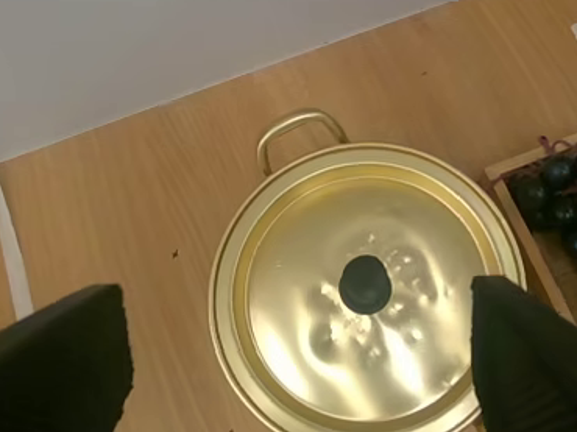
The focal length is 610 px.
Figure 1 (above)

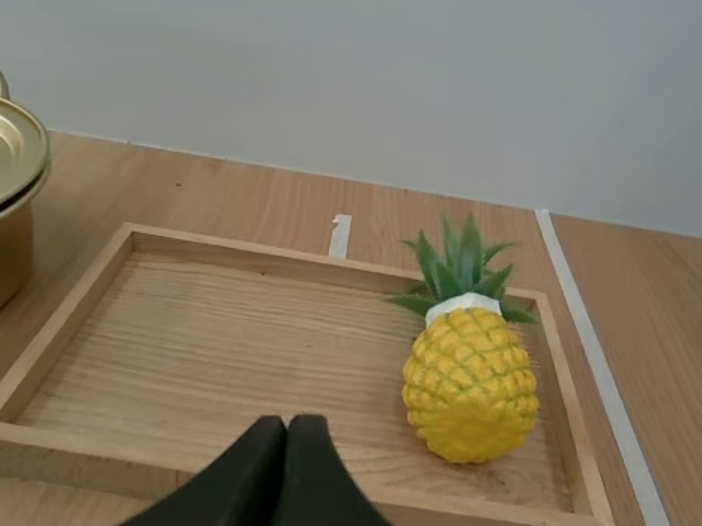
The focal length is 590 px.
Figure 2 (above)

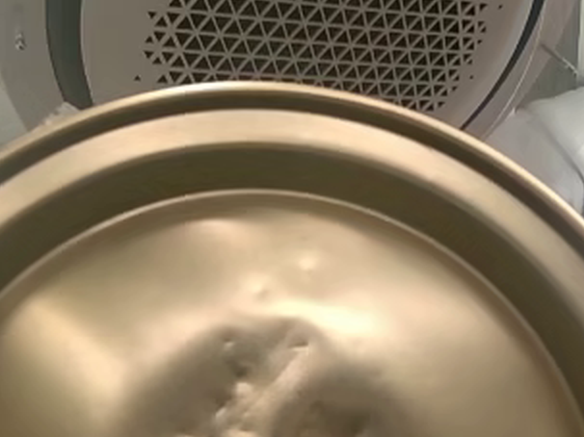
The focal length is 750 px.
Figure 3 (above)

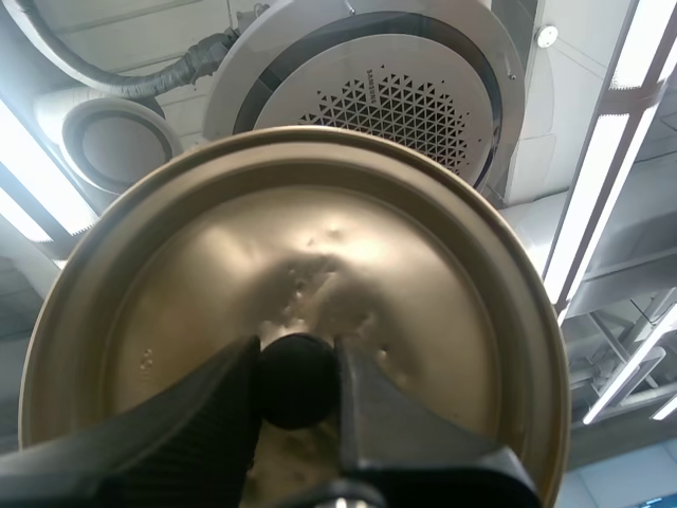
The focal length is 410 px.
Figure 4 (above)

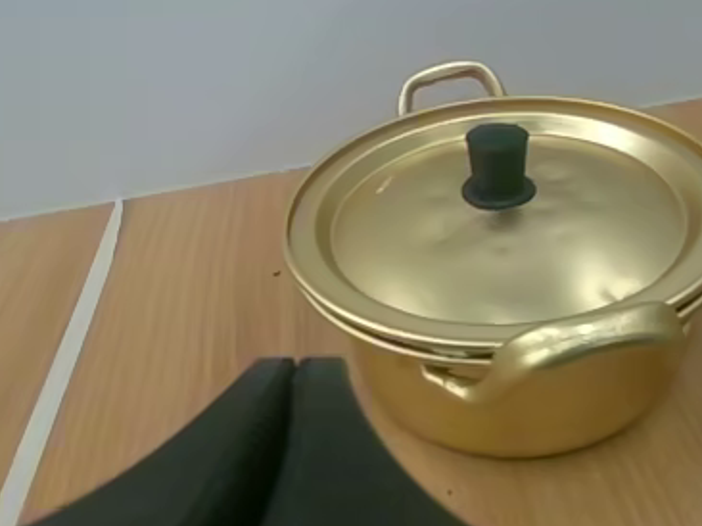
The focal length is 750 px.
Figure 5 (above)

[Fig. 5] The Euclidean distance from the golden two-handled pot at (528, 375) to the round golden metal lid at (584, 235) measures 0.08m.
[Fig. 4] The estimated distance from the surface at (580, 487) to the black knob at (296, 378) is 5.88m.
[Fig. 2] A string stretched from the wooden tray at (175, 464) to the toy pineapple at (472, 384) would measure 0.12m.
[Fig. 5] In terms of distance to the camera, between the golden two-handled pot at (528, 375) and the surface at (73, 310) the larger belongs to the surface at (73, 310).
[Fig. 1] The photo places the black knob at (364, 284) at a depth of 0.31m.
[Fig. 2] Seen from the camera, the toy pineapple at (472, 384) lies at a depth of 0.23m.
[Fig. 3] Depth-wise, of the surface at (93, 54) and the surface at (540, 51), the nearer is the surface at (93, 54).
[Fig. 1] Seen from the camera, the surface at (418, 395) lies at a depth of 0.31m.
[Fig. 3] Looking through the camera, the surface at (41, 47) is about 1.17m away.
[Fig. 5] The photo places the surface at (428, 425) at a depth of 0.27m.
